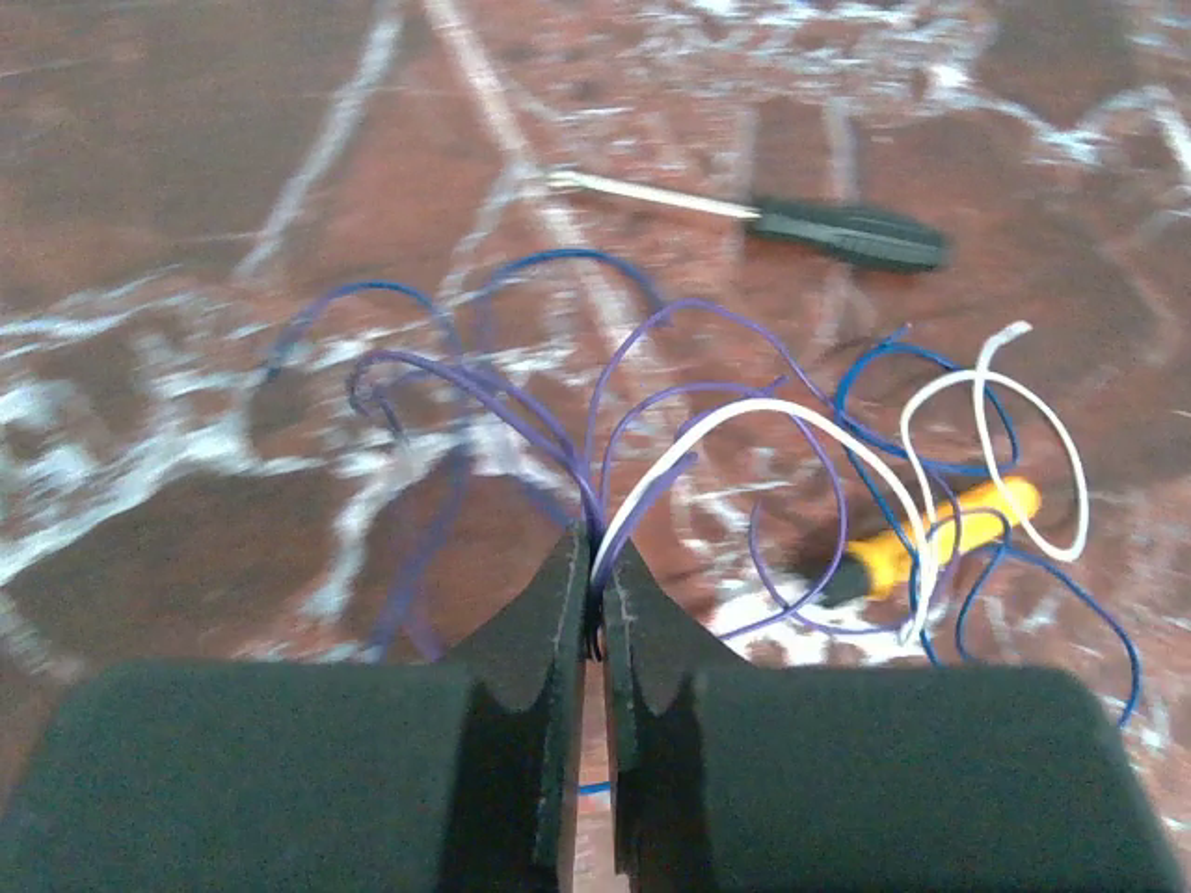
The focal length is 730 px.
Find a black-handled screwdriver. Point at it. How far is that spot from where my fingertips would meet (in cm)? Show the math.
Where the fingertips would meet: at (567, 536), depth ≈ 15.0 cm
Black-handled screwdriver: at (869, 237), depth ≈ 25.5 cm
Forward = object depth − fingertip depth = 25.5 − 15.0 = 10.5 cm
Right of the fingertips ≈ 10.2 cm
Down from the fingertips ≈ -9.2 cm
Distance = √(forward² + right² + down²) = √(10.5² + 10.2² + (-9.2)²) = 17.3 cm
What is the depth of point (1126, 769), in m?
0.032
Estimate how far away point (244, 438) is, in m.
0.212
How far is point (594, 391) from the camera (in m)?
0.236
